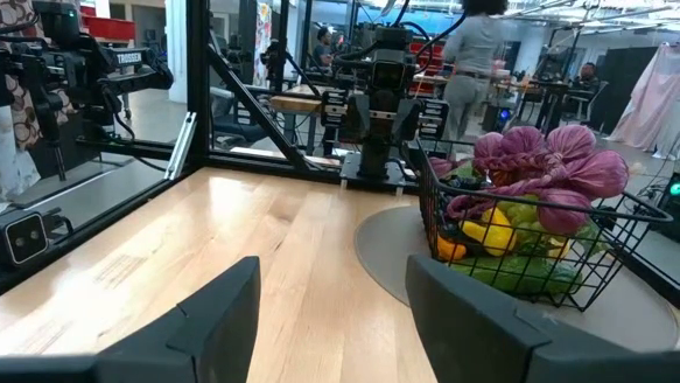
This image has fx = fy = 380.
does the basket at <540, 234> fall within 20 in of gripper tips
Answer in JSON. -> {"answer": true}
